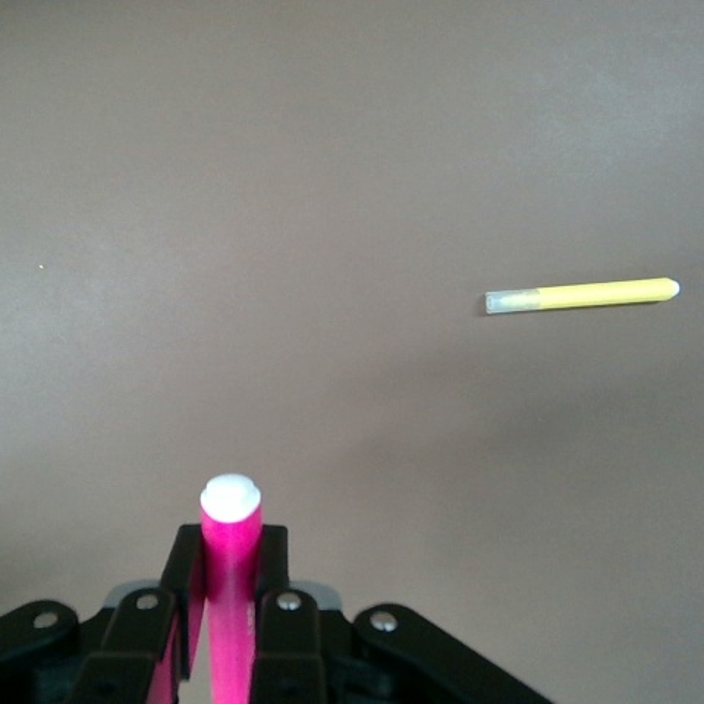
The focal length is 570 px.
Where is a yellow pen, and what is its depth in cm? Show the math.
Pixel: (646, 289)
Endpoints: (485, 303), (678, 288)
Span in the image = √((678 − 485)² + (303 − 288)²) = 194 px
Real span ≈ 13.4 cm
Distance from the camera = focal length × real span ÷ span in the image = 570 × 13.4 ÷ 194 = 39.4 cm
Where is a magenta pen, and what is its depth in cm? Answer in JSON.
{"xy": [232, 524], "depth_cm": 13.8}
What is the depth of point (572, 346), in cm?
40.9
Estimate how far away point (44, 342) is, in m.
0.42
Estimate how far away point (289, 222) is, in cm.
41.0
